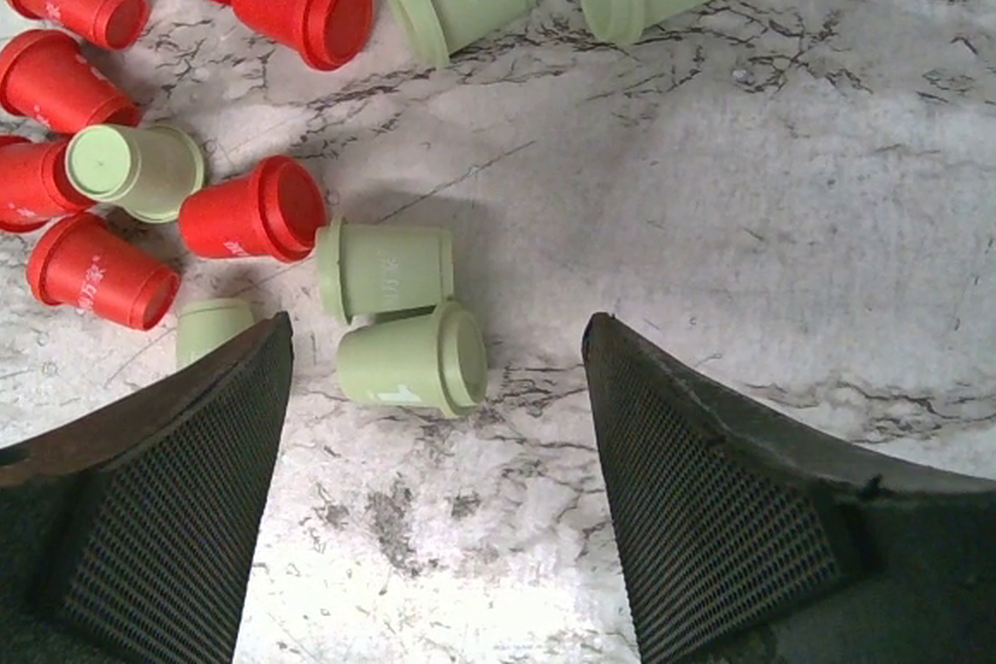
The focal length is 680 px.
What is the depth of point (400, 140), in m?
0.24
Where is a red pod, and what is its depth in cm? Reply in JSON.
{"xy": [83, 266], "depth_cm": 23.2}
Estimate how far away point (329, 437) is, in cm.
24.4
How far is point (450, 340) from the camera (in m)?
0.20
